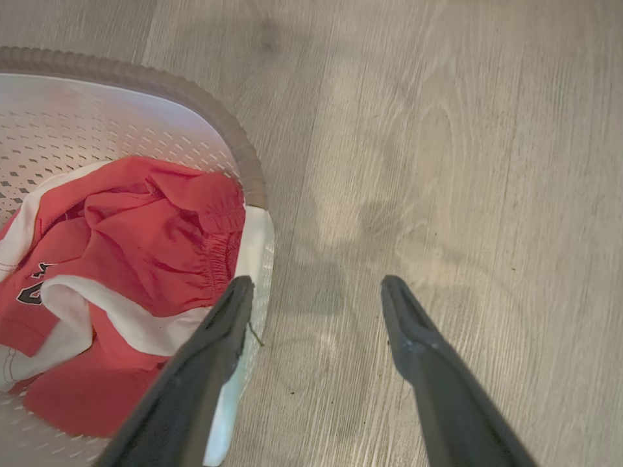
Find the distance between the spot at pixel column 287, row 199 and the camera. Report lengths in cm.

29.5cm

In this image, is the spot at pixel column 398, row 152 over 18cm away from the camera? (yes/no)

yes

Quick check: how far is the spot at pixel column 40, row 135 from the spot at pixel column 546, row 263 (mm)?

416mm

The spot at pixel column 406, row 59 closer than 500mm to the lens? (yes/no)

yes

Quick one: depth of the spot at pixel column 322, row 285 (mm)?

287mm

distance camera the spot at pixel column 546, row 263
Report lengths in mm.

274mm

